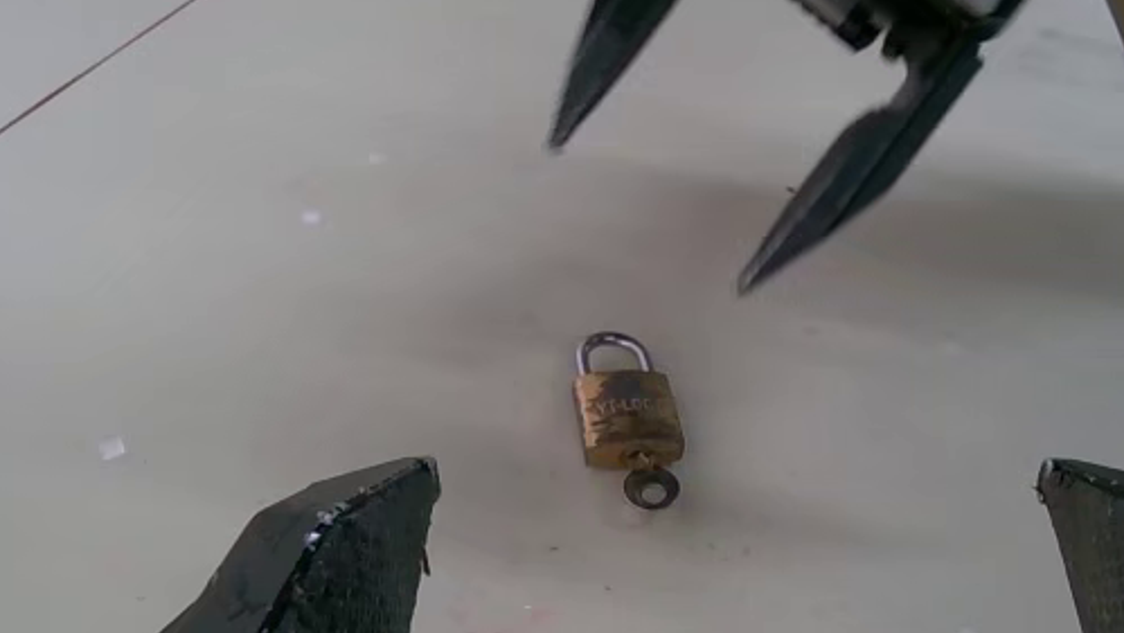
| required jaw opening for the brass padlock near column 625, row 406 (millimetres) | 21 |
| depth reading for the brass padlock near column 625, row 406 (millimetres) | 200 |
